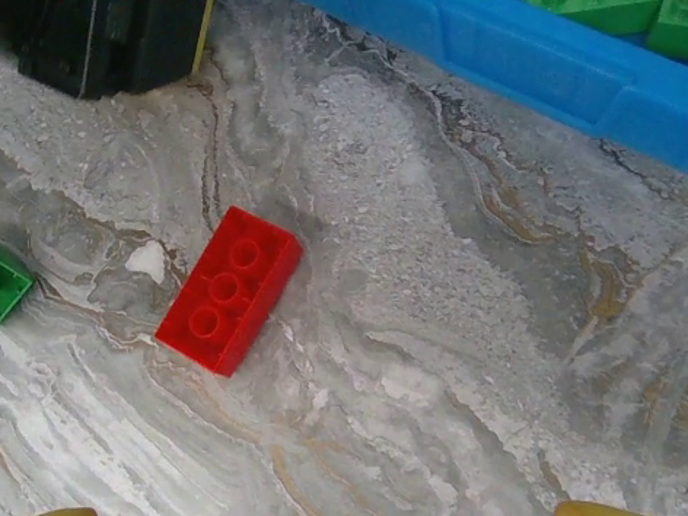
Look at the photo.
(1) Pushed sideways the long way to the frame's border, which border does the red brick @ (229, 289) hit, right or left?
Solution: right
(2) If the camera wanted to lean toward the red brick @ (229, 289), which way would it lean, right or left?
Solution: left
